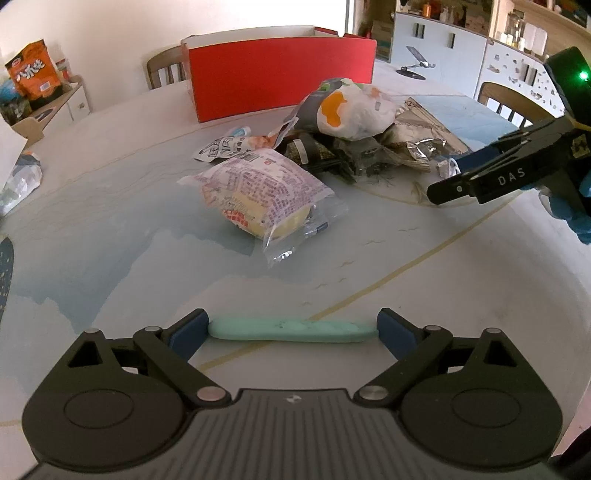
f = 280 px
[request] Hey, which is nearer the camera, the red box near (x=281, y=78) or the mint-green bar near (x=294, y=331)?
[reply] The mint-green bar.
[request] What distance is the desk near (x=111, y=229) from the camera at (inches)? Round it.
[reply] 8 in.
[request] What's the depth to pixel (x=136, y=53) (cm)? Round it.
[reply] 78 cm.
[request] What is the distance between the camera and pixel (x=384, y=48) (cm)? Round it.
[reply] 197 cm.
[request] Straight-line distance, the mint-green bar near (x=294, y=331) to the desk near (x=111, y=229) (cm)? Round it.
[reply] 18 cm.
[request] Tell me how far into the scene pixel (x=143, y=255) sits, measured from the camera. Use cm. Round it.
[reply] 19 cm.
